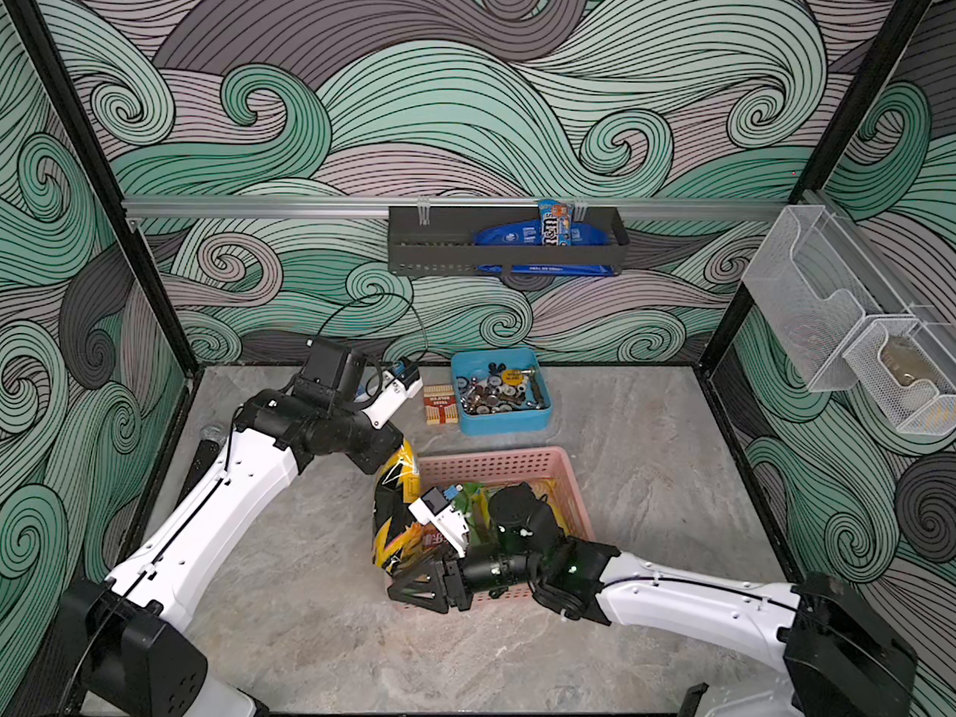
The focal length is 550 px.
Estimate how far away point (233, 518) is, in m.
0.478
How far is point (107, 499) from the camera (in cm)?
96.9
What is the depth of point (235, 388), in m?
1.201
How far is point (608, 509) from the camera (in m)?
1.002
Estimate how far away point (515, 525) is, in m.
0.598
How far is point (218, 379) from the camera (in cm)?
121.7
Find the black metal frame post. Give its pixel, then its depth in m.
(128, 242), 1.003 m
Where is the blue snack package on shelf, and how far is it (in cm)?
(554, 226), 91.5 cm
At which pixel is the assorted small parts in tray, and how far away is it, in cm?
(502, 391), 117.3 cm
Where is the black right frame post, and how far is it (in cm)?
(729, 314), 115.6 cm
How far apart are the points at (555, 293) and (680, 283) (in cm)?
25.3
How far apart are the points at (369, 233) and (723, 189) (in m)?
0.640
